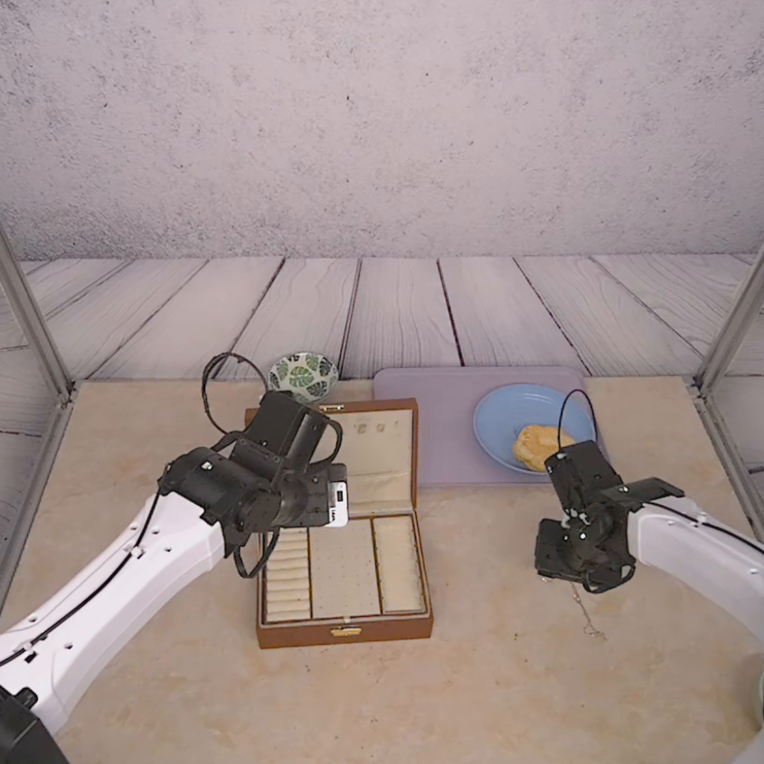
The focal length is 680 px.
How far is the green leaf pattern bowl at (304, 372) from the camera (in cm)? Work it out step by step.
Edges: (273, 359), (335, 384)
True size ≈ 11.7 cm
Size in the image = √((335 − 273)² + (384 − 359)²) = 67 px
Depth = focal length × true size / size in the image = 680 × 11.7 / 67 = 118.7 cm
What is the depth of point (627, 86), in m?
0.89
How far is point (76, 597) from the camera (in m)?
0.47
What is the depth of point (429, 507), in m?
1.06
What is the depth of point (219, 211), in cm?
102.3
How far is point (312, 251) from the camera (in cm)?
106.8
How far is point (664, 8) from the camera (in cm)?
81.8
